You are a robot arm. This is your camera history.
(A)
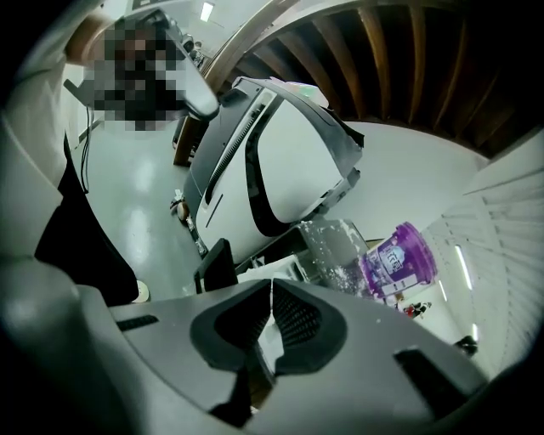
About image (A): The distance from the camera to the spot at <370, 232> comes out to 1186 millimeters.
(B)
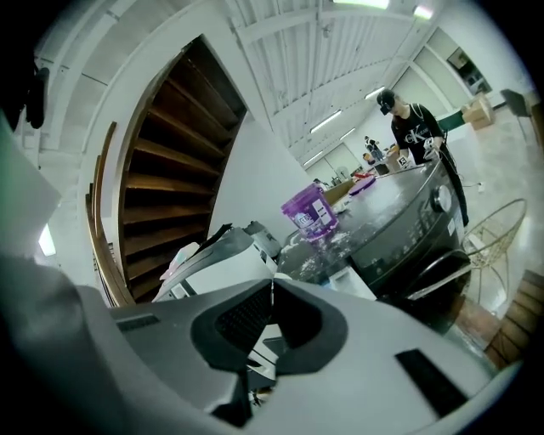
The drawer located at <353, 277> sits 227 millimeters from the camera.
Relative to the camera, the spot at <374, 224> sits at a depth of 243 millimeters.
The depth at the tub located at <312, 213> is 404 millimeters.
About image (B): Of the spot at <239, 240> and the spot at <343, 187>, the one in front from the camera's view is the spot at <239, 240>.
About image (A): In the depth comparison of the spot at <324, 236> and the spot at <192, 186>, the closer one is the spot at <324, 236>.
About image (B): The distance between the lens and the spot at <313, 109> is 2553 millimeters.
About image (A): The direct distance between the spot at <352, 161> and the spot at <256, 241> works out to 513 millimeters.
